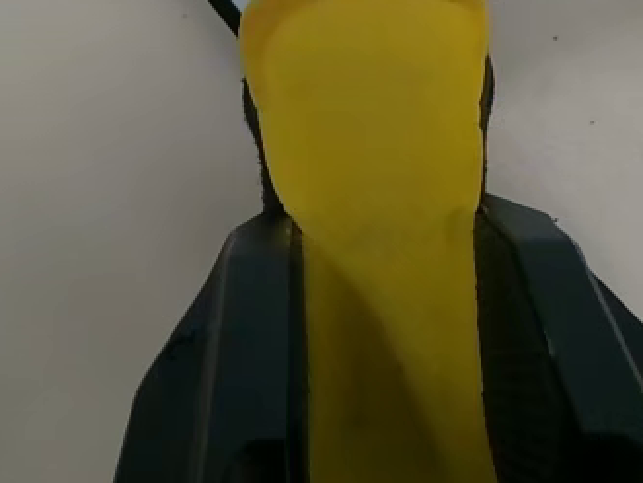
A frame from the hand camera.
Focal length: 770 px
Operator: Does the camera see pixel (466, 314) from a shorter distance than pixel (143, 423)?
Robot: no
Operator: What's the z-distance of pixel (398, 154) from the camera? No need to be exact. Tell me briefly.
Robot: Somewhere near 4 inches.
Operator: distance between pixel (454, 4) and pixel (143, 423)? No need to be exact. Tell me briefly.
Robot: Just about 2 inches.
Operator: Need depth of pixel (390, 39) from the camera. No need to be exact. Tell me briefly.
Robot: Maybe 4 inches.
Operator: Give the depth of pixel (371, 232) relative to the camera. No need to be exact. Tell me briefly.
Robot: About 3 inches from the camera.
